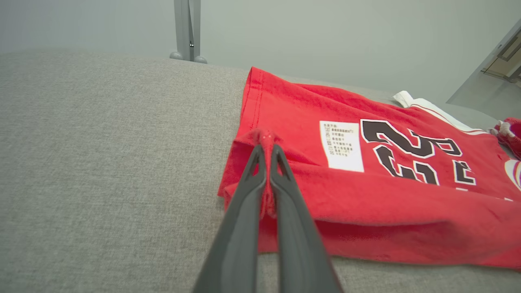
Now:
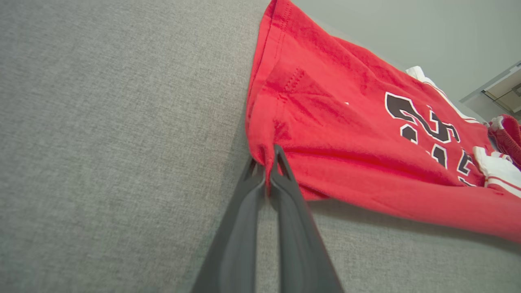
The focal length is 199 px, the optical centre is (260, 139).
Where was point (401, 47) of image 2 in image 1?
[375, 65]
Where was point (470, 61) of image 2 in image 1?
[449, 57]
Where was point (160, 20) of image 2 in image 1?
[92, 183]
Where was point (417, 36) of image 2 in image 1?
[388, 50]
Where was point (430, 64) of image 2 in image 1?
[410, 72]
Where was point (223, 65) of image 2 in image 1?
[170, 222]
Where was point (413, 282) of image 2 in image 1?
out of view
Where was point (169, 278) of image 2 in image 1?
out of view
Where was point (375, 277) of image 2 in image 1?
out of view
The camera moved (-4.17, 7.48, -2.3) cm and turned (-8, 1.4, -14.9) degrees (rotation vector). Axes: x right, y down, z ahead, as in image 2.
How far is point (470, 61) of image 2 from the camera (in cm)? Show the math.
In image 1: (449, 57)
Lens distortion: too large to triangulate
Depth by eye ≈ 61.6 cm
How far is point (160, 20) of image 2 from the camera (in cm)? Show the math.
In image 1: (92, 183)
Lens distortion: small
Without the rotation = (92, 183) rotated by (8, -1.4, 14.9) degrees = (82, 110)
Shift in y = 110 - 20 = 90 px
Pixels from centre = 110 - 139 = -29 px
Depth = (focal length * move down - pixels from centre * move ahead) / shift = (199 * 7.48 - (-29) * (-2.3)) / 90 = (1488.52 - 66.7) / 90 = 1421.82 / 90 = 15.8 cm
